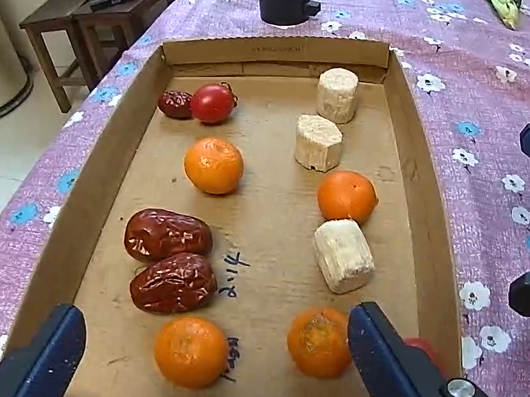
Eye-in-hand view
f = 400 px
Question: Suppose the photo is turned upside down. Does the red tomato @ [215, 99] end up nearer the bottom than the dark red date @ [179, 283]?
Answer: yes

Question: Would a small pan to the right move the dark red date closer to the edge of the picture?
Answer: yes

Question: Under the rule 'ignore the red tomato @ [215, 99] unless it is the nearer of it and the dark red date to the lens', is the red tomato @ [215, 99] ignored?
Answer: yes

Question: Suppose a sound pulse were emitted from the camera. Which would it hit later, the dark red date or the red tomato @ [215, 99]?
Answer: the red tomato

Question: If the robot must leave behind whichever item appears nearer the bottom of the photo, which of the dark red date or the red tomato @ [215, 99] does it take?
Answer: the red tomato

